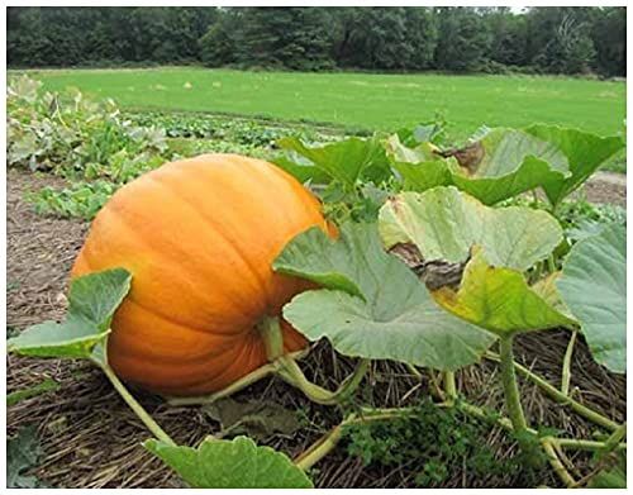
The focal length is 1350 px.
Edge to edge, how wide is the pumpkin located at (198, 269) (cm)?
46.0 cm
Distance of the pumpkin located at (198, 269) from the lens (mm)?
2446 mm.
